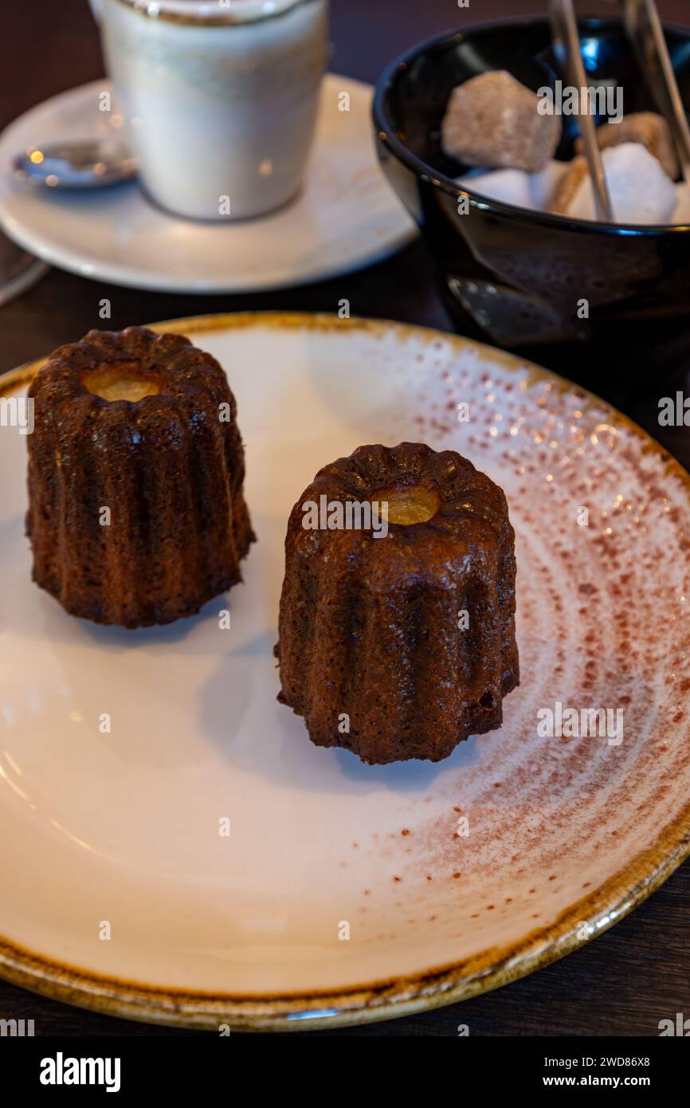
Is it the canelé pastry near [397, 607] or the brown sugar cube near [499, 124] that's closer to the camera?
The canelé pastry

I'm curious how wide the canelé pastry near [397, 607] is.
4.8 centimeters

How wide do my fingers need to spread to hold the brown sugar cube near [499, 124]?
2.4 centimeters

